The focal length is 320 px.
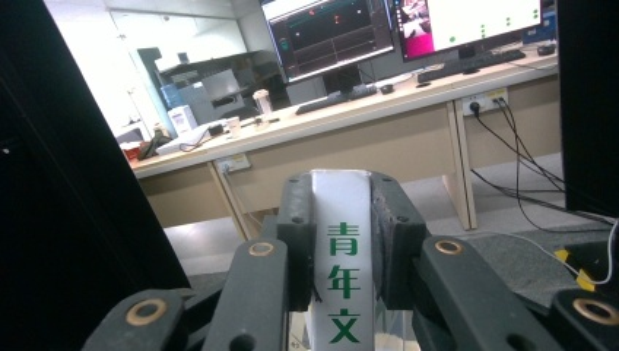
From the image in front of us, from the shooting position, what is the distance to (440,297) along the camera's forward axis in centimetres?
6.1

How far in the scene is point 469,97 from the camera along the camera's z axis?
129.3cm

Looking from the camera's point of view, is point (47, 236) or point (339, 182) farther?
point (47, 236)

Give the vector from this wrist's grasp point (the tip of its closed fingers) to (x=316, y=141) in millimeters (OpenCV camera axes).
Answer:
(22, -171, 1379)

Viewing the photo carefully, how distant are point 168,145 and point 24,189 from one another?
0.684 metres

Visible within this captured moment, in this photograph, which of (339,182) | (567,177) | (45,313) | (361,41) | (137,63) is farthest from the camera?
(137,63)

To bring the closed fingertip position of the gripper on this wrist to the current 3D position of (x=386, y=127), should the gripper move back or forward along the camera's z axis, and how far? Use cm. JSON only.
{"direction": "forward", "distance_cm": 129.7}

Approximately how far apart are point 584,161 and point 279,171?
47.86 inches

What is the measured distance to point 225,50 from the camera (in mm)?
4568

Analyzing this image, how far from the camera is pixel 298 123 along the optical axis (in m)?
1.496

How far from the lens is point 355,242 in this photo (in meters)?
0.092

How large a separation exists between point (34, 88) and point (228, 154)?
79.3cm

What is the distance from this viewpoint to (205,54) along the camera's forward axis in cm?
459.1

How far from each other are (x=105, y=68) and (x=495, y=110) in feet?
14.223

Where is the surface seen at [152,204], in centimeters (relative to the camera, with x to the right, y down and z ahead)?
(-90.7, 16.0, 183.1)

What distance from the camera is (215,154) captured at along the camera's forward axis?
5.278 feet

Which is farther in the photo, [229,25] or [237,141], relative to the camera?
[229,25]

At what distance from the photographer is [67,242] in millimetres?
1390

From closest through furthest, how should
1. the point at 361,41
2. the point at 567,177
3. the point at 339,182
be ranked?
the point at 339,182 → the point at 567,177 → the point at 361,41

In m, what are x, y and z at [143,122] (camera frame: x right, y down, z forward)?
(-2.287, -0.747, 4.369)

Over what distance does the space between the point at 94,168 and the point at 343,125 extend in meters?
1.099

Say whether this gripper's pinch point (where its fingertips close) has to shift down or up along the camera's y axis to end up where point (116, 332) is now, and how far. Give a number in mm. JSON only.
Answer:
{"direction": "down", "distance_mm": 18}

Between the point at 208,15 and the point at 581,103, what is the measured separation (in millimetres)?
4570

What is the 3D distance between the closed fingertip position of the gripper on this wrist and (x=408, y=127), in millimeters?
1369

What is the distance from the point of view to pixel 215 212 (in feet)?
5.850

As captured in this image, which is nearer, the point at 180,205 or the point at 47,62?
the point at 47,62

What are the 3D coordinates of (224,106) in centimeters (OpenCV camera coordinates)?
(-124.4, -102.3, 463.0)
